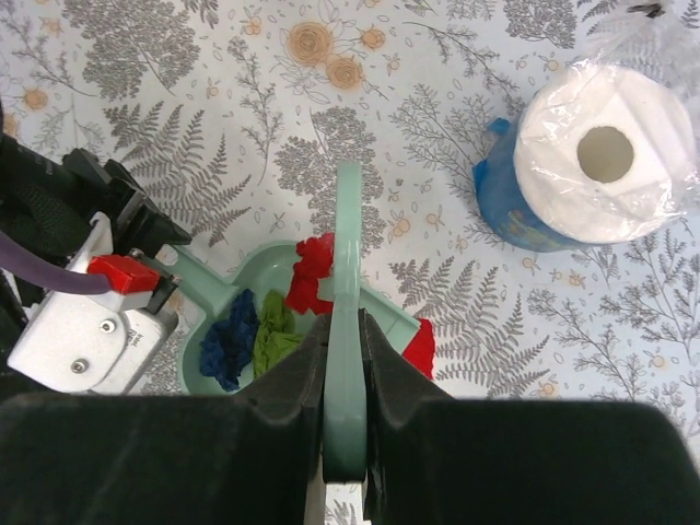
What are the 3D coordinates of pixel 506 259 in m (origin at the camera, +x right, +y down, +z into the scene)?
(0.131, -0.006, 0.360)

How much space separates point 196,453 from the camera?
3.2cm

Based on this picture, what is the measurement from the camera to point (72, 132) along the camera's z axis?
0.377 meters

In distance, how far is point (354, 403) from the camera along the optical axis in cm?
8.8

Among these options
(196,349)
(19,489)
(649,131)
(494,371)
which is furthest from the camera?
(494,371)

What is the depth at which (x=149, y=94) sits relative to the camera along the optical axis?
375mm

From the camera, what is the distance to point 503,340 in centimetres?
35.8

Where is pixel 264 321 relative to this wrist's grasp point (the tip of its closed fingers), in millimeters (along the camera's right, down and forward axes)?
(-61, 20, 162)

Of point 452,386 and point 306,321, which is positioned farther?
point 452,386

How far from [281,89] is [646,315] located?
36.4cm

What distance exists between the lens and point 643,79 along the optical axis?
0.258 meters

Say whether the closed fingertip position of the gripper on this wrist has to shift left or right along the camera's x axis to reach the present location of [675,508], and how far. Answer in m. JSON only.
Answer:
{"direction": "right", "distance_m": 0.024}

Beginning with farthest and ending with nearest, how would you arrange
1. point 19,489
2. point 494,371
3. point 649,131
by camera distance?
point 494,371 > point 649,131 > point 19,489

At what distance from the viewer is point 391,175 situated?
1.201 feet

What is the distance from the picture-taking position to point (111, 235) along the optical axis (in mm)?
203

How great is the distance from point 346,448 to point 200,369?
0.841 ft

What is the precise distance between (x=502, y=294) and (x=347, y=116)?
0.201m

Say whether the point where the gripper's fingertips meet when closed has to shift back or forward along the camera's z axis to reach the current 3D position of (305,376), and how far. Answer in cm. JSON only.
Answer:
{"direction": "back", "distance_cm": 5.9}

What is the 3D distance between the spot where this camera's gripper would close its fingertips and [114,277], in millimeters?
84

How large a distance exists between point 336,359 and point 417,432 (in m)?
0.059

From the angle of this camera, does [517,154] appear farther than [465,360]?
No

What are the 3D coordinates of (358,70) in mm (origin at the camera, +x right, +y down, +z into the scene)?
(7, -170, 370)

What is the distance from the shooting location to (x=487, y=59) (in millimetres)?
366

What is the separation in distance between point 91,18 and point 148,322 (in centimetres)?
35.3

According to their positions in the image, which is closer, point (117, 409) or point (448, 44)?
point (117, 409)

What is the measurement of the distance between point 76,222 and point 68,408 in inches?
8.27

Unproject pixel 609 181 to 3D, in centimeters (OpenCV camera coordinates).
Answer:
(15.7, -5.2, 25.7)
